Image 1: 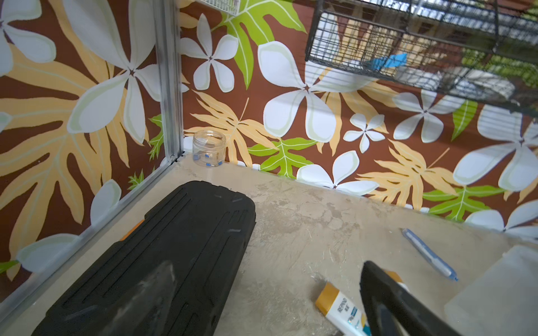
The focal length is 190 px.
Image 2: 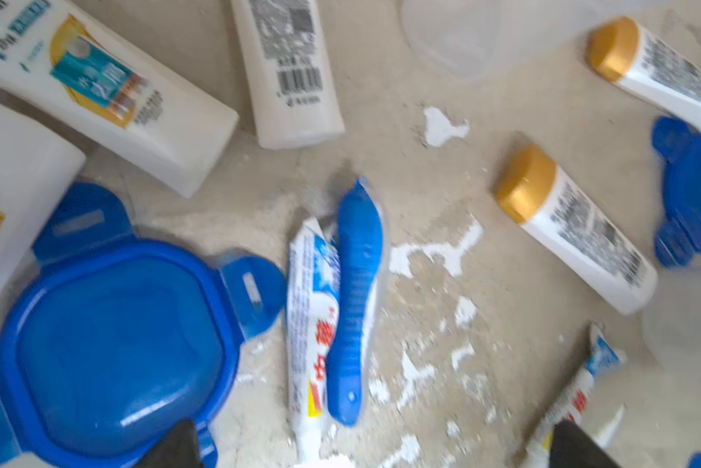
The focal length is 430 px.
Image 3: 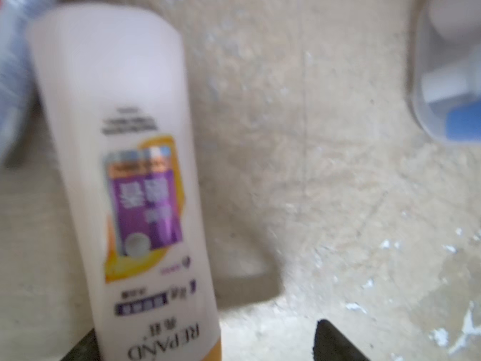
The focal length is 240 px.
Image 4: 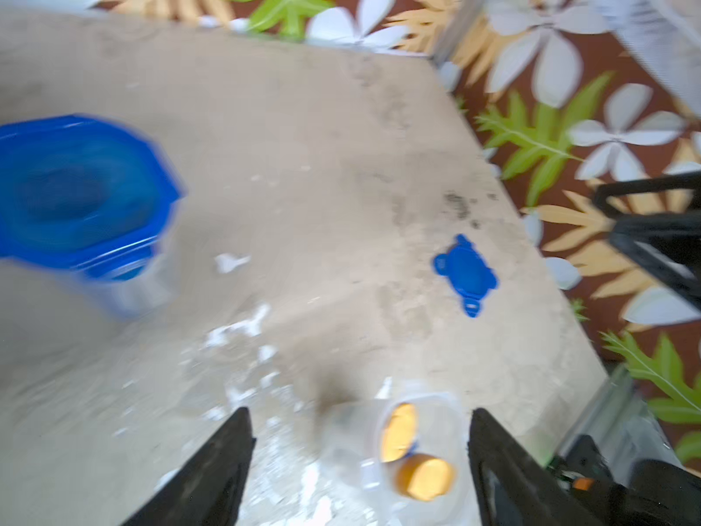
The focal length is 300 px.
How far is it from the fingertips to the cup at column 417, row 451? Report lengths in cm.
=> 15.5
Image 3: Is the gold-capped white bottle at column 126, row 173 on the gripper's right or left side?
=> left
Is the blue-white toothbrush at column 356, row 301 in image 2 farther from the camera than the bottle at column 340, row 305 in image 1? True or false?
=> False.
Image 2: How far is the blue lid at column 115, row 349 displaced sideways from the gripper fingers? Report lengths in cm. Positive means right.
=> -10.4
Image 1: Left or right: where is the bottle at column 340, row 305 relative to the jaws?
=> right
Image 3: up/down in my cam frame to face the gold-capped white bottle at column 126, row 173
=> up
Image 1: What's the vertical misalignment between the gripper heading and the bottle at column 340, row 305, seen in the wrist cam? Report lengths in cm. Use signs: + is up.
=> -18.5
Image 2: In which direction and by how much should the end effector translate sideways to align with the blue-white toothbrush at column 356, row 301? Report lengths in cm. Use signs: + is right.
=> -0.9
